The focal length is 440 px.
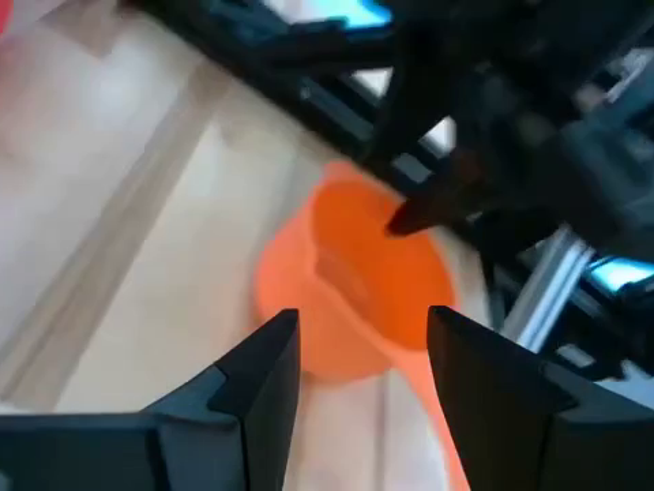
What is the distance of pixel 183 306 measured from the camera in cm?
17.5

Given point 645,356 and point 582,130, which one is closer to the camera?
point 582,130

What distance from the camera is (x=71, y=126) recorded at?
0.608 ft

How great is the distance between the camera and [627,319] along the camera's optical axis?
38.5 cm

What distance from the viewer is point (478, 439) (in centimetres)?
7.9

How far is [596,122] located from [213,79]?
0.21 m

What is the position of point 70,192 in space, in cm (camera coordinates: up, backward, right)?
(2.0, -16.9, -10.0)

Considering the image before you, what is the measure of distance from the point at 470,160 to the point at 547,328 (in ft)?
0.60

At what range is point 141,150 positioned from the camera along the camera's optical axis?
20.1 cm

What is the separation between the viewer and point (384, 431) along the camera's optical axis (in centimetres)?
19.9

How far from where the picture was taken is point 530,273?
336 mm

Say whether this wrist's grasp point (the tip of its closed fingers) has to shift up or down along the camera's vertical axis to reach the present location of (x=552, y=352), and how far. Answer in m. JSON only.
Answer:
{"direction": "down", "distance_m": 0.071}

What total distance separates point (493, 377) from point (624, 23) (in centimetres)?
13.6

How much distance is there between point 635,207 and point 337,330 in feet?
0.34

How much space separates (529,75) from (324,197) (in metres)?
0.10

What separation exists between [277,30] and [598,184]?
219 millimetres

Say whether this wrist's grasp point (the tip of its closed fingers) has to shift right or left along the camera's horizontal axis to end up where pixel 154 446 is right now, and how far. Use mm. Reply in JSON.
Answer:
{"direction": "left", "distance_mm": 23}

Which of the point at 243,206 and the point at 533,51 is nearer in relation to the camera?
the point at 533,51

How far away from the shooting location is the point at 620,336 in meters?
0.36

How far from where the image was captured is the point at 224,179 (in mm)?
225

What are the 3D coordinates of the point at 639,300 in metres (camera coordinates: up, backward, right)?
(-0.049, -0.392, 0.278)

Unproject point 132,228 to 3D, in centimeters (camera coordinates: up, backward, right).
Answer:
(0.7, -17.9, -7.9)

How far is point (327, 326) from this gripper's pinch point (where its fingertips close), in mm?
62

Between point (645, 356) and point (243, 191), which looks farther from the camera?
point (645, 356)

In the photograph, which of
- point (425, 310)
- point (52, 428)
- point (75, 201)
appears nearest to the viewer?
point (52, 428)

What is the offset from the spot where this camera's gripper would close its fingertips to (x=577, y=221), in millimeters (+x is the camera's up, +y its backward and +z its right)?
(27, -11, 59)

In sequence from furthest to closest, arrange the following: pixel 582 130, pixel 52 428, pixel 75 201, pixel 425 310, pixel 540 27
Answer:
pixel 425 310, pixel 75 201, pixel 540 27, pixel 582 130, pixel 52 428
